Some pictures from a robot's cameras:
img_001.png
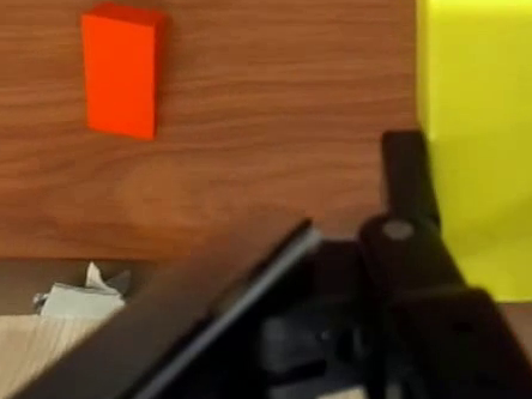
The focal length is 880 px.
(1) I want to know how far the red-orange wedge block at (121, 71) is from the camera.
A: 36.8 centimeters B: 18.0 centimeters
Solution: A
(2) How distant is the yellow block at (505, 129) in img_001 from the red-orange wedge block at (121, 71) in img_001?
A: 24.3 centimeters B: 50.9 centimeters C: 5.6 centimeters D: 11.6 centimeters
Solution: A
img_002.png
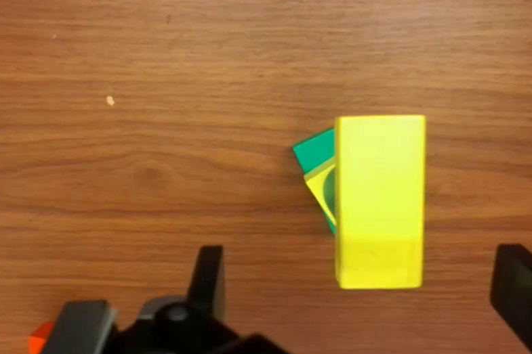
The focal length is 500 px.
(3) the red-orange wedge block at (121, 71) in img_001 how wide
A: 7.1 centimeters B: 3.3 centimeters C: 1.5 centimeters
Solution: B
